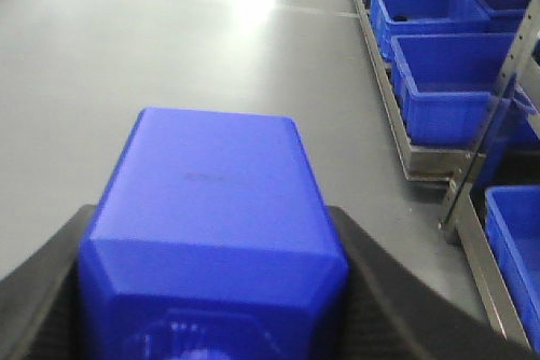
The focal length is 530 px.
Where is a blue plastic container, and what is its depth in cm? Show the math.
Position in the image: (215, 264)
Endpoints: (80, 247), (341, 247)
Apparent size = 341 - 80 = 261 px
Actual size ≈ 4.5 cm
Distance from the camera = focal length × actual size / apparent size = 530 × 4.5 / 261 = 9.1 cm
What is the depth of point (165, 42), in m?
2.349
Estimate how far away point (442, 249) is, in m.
1.461
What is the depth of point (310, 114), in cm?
195.7
